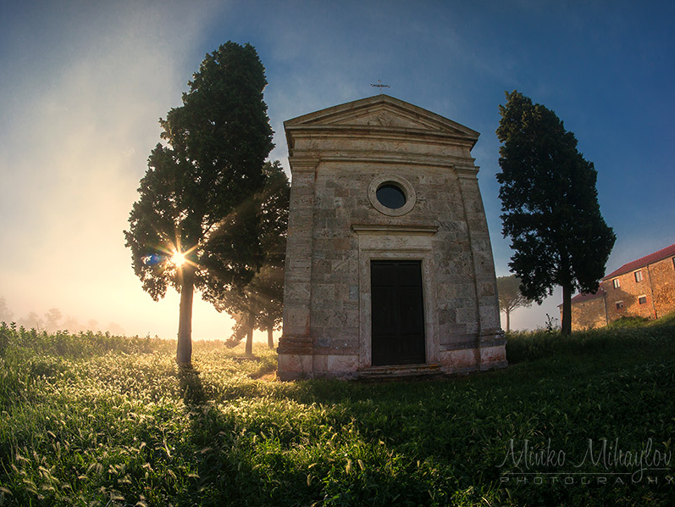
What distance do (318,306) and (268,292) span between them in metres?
7.01

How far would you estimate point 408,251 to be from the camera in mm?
9477

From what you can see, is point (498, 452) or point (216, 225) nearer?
point (498, 452)

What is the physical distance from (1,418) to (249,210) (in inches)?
324

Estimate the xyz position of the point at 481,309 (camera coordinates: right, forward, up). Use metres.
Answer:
(4.24, 9.34, -1.66)

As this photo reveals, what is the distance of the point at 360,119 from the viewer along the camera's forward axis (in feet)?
34.9

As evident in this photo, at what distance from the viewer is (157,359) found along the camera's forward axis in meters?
9.98

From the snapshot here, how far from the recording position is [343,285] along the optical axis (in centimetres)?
901

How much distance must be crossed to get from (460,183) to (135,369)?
1105 cm

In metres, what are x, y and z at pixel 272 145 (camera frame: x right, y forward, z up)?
(-2.54, 12.12, 4.20)

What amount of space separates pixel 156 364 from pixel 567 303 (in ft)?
53.4

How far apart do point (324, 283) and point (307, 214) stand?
214 centimetres

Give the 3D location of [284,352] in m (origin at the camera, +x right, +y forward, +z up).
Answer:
(-1.40, 8.31, -2.62)

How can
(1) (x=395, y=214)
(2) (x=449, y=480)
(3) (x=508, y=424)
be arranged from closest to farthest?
(2) (x=449, y=480), (3) (x=508, y=424), (1) (x=395, y=214)

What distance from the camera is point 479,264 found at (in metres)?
9.67

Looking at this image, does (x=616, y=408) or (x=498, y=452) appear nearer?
(x=498, y=452)

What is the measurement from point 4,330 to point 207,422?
933 cm

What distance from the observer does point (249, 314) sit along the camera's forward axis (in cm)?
1796

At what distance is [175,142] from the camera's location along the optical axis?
36.9 ft

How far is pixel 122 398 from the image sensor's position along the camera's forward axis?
5.21m

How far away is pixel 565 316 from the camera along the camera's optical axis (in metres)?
13.8

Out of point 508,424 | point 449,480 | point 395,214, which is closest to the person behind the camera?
point 449,480

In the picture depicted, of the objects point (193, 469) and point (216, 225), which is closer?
point (193, 469)
